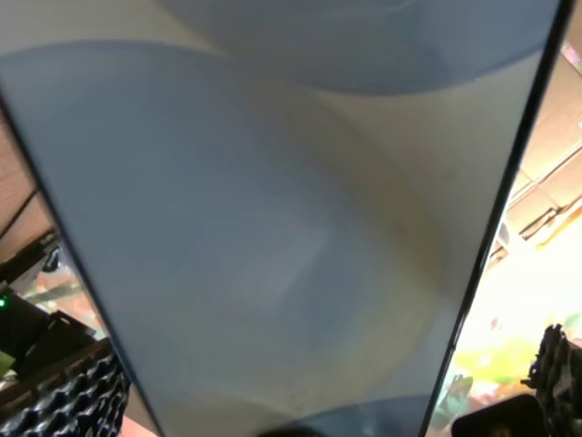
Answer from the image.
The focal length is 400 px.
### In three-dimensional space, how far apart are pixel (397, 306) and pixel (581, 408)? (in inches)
around 1.8in

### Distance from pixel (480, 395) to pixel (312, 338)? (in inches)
around 56.0in

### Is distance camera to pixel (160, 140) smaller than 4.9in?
yes

